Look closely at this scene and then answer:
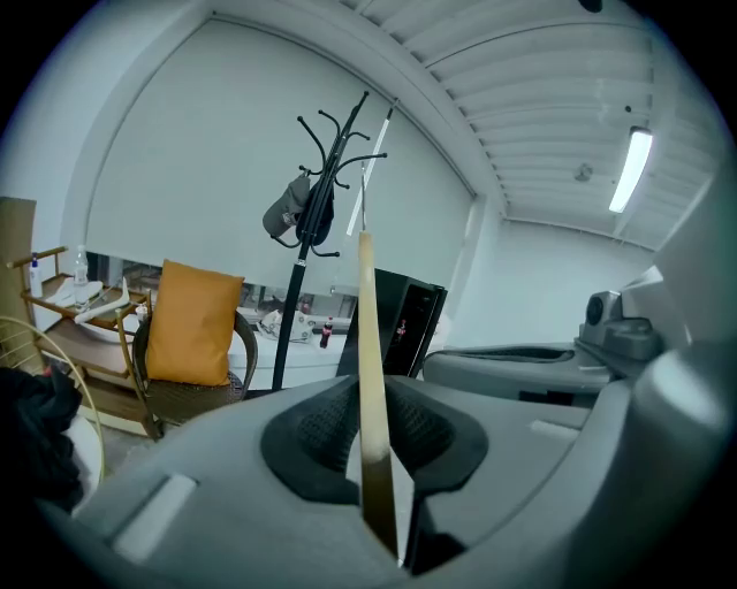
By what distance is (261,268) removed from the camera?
0.964 metres

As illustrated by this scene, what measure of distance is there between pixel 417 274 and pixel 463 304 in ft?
3.342

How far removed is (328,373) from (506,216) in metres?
3.702

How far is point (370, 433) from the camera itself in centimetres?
7.1

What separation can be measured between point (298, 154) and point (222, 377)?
4.298ft

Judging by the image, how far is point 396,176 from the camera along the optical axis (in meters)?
1.357

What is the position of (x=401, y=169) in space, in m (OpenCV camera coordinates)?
(0.295, -1.116, 1.364)

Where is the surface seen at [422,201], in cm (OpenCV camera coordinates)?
(54.4, -93.1, 161.4)

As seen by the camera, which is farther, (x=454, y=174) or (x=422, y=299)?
(x=454, y=174)

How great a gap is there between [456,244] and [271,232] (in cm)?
227.4

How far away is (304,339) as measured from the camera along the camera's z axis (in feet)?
3.883

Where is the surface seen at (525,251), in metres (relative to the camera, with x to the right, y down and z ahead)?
(2.733, -0.725, 2.378)

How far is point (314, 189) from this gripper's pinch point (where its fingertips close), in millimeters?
750

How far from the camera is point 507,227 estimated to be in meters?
2.598

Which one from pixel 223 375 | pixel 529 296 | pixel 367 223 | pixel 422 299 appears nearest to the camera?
pixel 223 375

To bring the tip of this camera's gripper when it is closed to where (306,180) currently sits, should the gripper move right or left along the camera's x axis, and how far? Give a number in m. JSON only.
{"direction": "left", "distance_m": 0.260}

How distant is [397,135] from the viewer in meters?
1.243

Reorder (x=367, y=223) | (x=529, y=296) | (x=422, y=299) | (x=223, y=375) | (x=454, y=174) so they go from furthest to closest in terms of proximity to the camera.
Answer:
1. (x=529, y=296)
2. (x=454, y=174)
3. (x=367, y=223)
4. (x=422, y=299)
5. (x=223, y=375)

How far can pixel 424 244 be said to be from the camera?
178.7 centimetres

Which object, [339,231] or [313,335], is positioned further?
[313,335]

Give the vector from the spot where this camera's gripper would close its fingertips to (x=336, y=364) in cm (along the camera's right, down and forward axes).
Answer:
(-25.1, 49.4, 115.2)

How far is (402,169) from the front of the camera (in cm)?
137.2

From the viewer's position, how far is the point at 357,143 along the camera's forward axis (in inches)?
42.32

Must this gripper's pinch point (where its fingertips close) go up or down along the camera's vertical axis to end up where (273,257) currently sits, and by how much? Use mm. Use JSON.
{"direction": "up", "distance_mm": 276}

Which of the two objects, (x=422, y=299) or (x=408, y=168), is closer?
(x=422, y=299)

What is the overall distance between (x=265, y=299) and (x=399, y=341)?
1.125 m

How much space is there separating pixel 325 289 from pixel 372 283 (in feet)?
3.864
